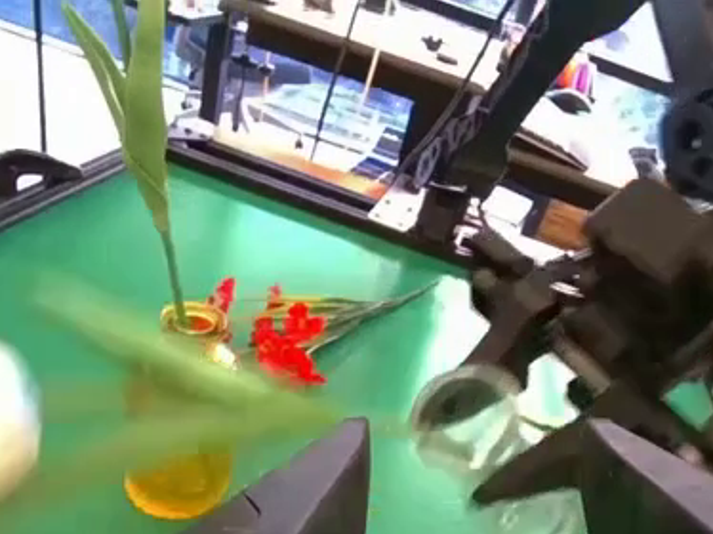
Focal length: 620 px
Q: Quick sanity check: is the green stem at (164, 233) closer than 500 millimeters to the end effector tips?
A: Yes.
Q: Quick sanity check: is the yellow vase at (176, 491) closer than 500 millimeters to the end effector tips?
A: Yes.
